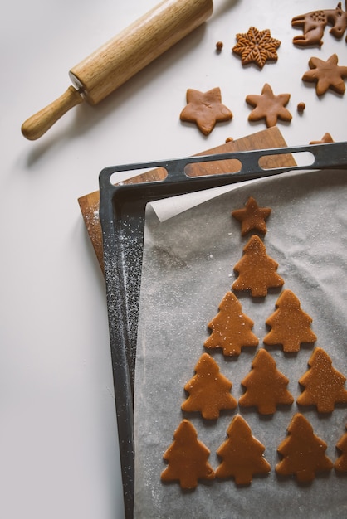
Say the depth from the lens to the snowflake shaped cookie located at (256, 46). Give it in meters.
1.049
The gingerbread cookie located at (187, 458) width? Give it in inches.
1.8
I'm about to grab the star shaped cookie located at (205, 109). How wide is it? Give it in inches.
2.3
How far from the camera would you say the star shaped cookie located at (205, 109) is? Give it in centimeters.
102.3
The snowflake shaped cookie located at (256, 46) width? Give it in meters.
0.057
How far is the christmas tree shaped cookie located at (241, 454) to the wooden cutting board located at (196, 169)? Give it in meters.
0.336
